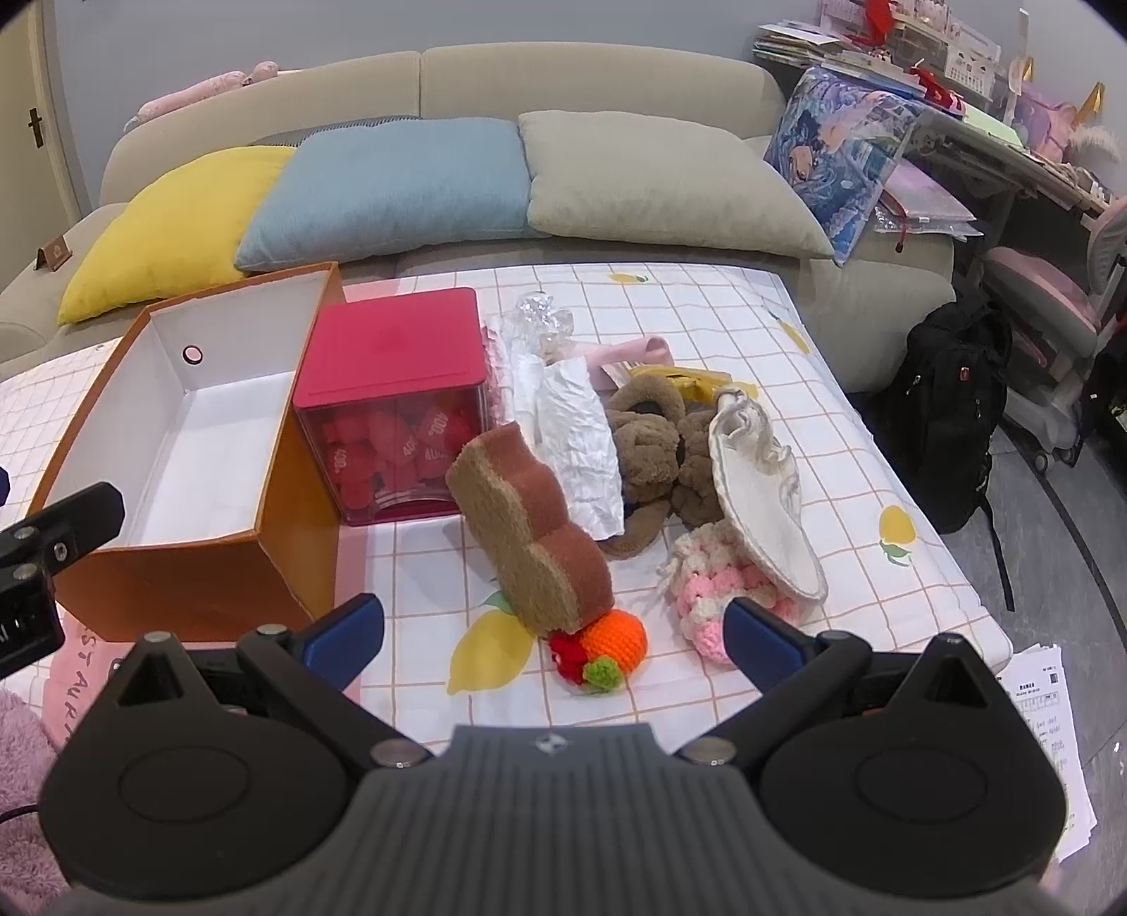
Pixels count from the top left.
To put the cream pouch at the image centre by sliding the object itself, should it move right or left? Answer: Left.
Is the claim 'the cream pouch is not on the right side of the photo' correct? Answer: No.
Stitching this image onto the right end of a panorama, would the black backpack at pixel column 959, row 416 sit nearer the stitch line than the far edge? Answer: No.
